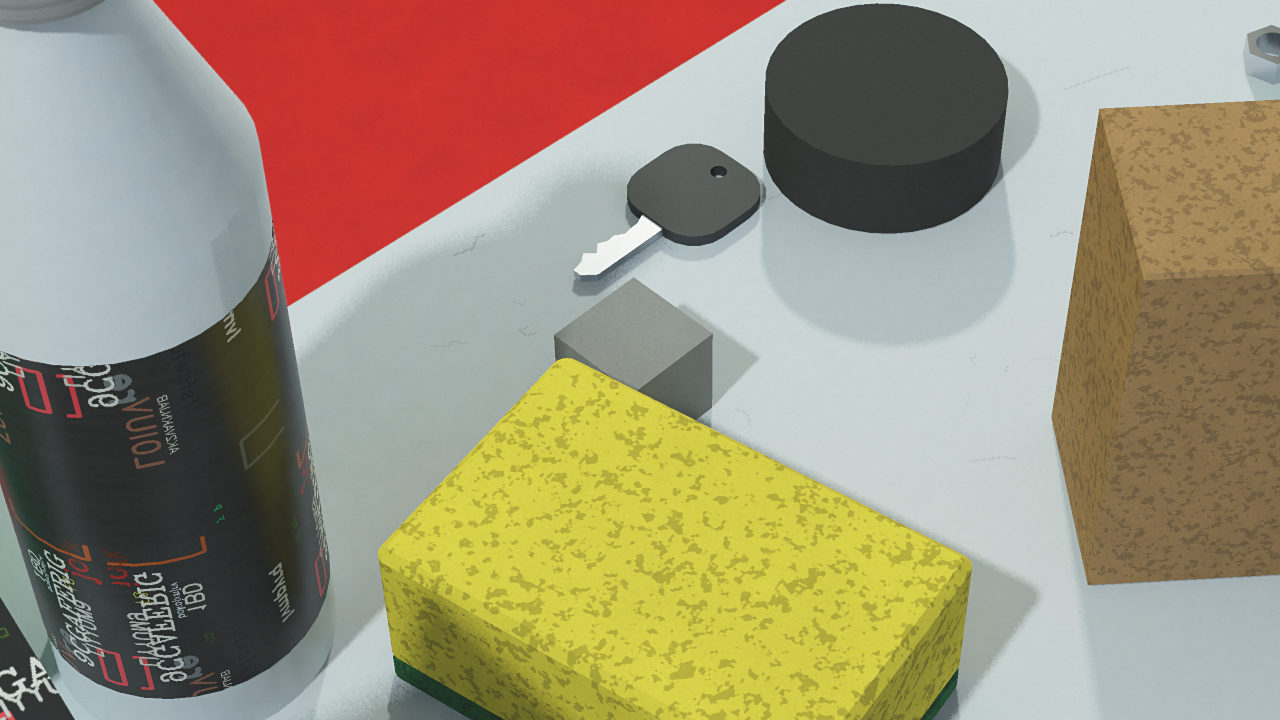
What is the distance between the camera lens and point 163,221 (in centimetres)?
41.7

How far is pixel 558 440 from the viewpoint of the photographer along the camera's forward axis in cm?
51.0

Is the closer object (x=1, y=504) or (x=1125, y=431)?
(x=1125, y=431)

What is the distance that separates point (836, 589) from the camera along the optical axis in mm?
484

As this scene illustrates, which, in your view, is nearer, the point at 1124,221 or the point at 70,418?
the point at 70,418

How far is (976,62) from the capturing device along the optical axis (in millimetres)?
611

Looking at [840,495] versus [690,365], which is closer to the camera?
[840,495]

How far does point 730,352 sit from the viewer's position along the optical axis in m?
0.580

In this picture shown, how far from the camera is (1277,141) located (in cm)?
48.9

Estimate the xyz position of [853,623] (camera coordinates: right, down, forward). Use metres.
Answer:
(0.039, 0.049, 0.479)

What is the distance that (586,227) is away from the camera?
607 mm

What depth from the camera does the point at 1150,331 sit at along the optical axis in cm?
47.7

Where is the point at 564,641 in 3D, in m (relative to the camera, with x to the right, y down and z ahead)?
(-0.014, 0.052, 0.477)

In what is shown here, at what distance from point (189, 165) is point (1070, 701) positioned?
0.690 feet

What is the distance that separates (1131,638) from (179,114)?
226 millimetres

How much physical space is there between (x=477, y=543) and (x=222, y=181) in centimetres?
10.1

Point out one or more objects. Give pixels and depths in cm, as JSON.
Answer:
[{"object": "sponge", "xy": [661, 577], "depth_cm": 48.7}]

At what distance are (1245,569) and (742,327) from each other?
0.125 meters
